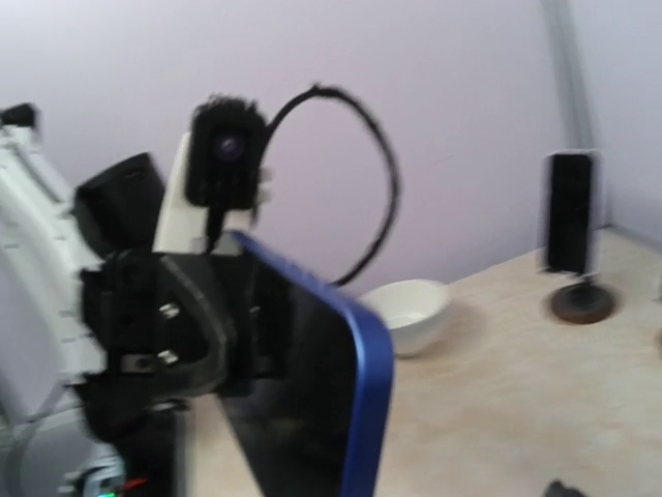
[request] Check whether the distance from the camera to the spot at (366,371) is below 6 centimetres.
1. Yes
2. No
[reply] 2.
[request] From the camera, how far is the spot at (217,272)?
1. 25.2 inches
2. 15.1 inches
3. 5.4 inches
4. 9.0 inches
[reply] 4.
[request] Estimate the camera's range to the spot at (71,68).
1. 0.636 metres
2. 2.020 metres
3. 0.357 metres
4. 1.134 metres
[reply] 1.
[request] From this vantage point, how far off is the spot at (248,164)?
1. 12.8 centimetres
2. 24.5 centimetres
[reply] 2.
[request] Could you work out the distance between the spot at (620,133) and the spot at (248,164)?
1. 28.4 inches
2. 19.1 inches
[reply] 1.
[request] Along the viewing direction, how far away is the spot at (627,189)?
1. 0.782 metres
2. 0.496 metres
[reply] 1.
